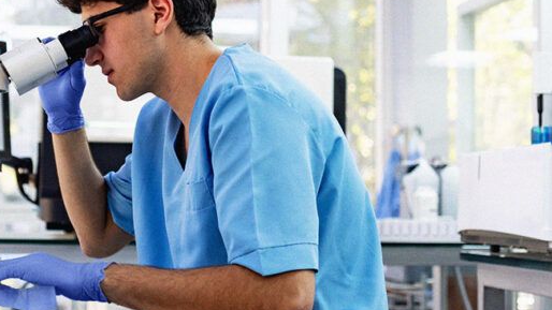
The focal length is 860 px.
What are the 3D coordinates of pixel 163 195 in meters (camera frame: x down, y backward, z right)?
(0.06, -1.31, -0.17)

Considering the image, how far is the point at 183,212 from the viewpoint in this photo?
1.21 m

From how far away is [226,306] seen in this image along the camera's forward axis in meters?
1.03

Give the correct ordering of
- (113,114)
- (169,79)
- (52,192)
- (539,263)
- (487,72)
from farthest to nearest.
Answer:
1. (487,72)
2. (113,114)
3. (52,192)
4. (539,263)
5. (169,79)

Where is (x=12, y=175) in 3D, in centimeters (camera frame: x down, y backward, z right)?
(9, -374, -117)

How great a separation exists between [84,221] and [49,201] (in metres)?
1.04

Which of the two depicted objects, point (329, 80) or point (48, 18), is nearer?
point (329, 80)

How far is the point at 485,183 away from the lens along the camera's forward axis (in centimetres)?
236

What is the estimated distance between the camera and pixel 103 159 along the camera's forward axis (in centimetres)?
257

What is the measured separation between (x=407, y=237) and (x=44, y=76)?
1.65 m

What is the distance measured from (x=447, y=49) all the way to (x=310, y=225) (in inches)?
140

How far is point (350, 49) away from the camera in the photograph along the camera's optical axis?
4.34 meters

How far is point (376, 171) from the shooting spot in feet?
14.2

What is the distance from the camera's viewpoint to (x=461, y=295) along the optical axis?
384 centimetres

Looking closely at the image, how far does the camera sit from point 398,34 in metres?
4.43

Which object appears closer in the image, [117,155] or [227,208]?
[227,208]

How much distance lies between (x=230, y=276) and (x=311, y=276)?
0.33 feet

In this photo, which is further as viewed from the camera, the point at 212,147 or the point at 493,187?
the point at 493,187

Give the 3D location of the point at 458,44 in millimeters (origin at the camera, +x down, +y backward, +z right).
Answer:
(-560, -4470, 916)

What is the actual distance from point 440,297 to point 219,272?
249 centimetres

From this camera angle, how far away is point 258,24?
415 cm

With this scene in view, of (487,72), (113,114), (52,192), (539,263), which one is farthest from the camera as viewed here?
(487,72)

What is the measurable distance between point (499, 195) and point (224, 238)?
1371mm
